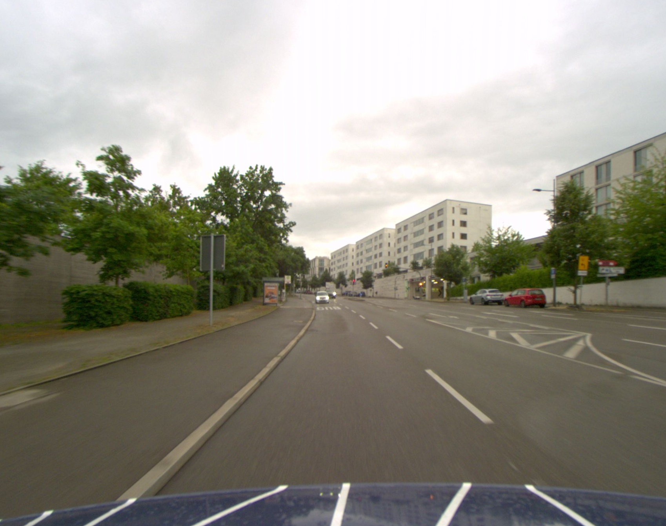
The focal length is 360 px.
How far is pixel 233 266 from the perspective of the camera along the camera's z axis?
29291 millimetres

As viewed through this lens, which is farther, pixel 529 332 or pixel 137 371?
pixel 529 332

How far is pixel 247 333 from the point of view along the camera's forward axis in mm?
14439

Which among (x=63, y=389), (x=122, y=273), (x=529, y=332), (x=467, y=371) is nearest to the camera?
(x=63, y=389)

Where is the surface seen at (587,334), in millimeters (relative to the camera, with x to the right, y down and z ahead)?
(9449, 2677, 12626)

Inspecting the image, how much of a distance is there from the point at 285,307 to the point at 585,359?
27380 mm

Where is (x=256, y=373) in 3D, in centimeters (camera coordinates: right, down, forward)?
(-163, 241, 756)

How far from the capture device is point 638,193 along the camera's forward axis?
88.0ft

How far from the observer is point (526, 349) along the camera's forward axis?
980 cm

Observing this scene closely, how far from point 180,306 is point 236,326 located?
206 inches

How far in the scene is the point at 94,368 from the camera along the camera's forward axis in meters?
7.53

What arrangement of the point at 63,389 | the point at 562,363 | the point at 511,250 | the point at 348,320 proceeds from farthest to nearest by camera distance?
the point at 511,250, the point at 348,320, the point at 562,363, the point at 63,389

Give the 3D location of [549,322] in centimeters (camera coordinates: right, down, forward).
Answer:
(1082, 301, 1713)

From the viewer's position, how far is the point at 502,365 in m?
7.89

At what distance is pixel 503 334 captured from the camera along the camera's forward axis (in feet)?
43.7

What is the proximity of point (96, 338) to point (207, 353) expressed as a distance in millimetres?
4917

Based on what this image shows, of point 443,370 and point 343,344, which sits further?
point 343,344

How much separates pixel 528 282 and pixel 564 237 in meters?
16.6

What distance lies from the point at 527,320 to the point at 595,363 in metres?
12.1

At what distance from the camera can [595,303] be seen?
28.7 m

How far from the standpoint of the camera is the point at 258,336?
13.8 m

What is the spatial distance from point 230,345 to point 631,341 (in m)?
12.8
